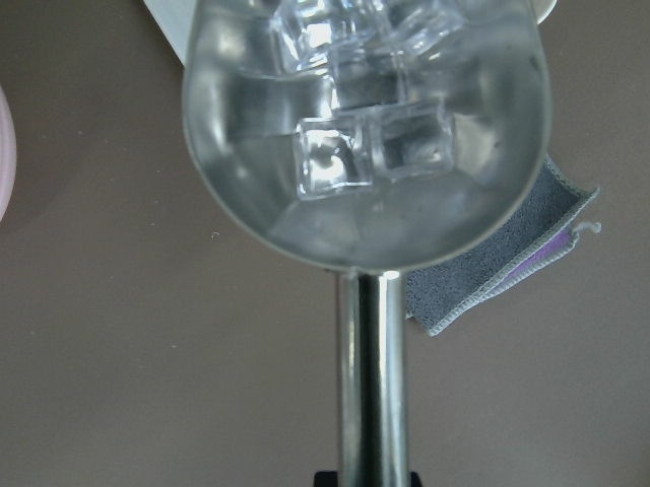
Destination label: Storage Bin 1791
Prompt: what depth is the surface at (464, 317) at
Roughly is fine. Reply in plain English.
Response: I'd estimate 12 inches.

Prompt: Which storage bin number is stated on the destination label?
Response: The destination label states storage bin number 1791.

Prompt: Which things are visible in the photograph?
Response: A metal scoop holding clear cubes, a folded grey and purple cloth, a pink edge at the left and parts of white objects at the top are visible on or above a brown surface.

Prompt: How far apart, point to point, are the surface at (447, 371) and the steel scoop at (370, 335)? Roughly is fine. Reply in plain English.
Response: Just about 9 inches.

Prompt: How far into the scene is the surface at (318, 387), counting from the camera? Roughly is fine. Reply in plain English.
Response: About 12 inches.

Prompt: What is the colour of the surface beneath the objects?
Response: Greyish brown

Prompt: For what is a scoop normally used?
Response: Scooping and transferring loose items

